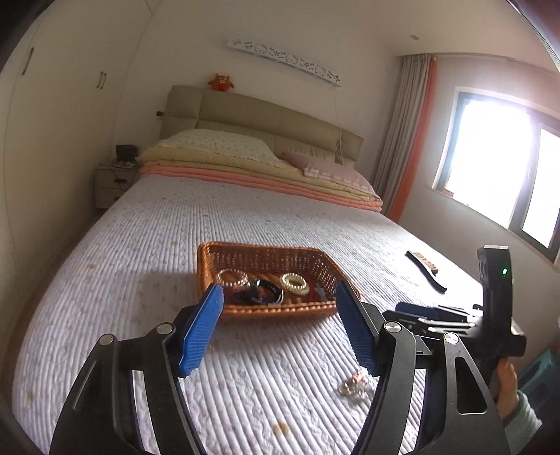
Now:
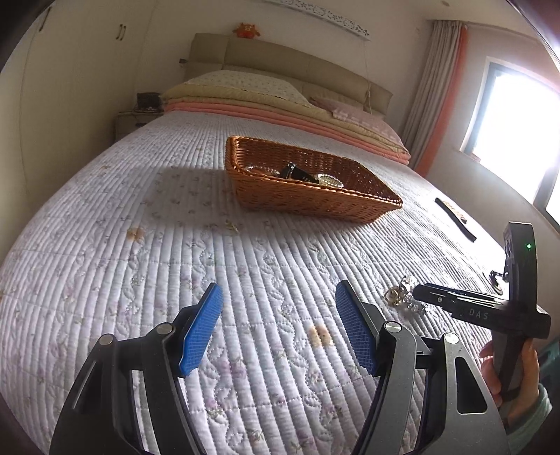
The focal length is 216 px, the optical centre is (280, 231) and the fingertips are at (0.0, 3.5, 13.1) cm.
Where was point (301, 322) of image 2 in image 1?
[267, 420]
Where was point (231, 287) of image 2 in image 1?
[215, 399]
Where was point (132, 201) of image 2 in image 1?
[123, 317]
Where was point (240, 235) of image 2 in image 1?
[217, 352]
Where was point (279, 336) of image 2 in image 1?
[252, 431]
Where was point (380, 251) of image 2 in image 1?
[338, 346]
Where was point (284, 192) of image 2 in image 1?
[251, 314]
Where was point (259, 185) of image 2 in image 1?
[227, 315]
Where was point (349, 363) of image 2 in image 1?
[304, 445]
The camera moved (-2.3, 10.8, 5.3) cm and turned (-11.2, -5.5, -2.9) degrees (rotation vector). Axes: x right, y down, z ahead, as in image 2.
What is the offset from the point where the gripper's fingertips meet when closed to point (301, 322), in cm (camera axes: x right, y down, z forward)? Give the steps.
Same point in image 1: (267, 420)
Lens distortion: too large to triangulate
Estimated depth ≈ 17.2 cm
Right of the camera ≈ 1.8 cm
Down from the camera ≈ 7.7 cm
Offset = (right, down, depth) − fingertips = (1.8, 7.7, 17.2) − (0.0, 3.5, 13.1) = (1.8, 4.2, 4.1) cm
Between the fingers? no
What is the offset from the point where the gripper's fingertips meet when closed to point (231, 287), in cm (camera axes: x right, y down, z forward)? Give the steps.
Same point in image 1: (215, 399)
Lens distortion: too large to triangulate
Estimated depth ≈ 18.3 cm
Right of the camera ≈ -4.3 cm
Down from the camera ≈ 4.9 cm
Offset = (right, down, depth) − fingertips = (-4.3, 4.9, 18.3) − (0.0, 3.5, 13.1) = (-4.3, 1.4, 5.2) cm
Between the fingers? no
